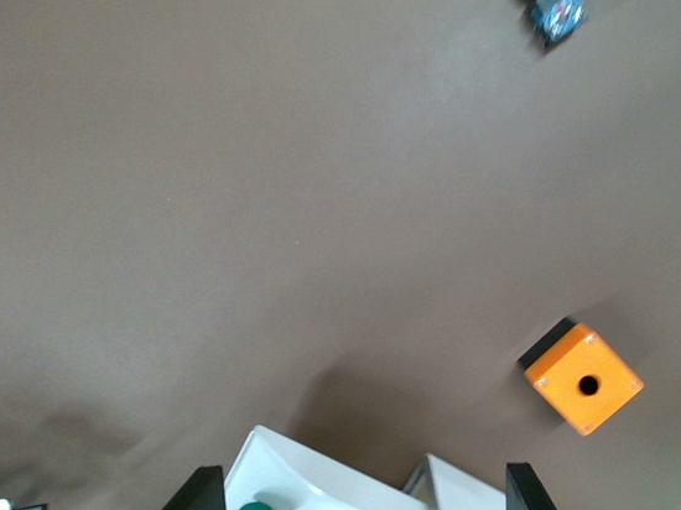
How wide should I open the fingers to get around the orange box in inches? 3.9 in
distance from camera to the orange box in inches? 17.4 in
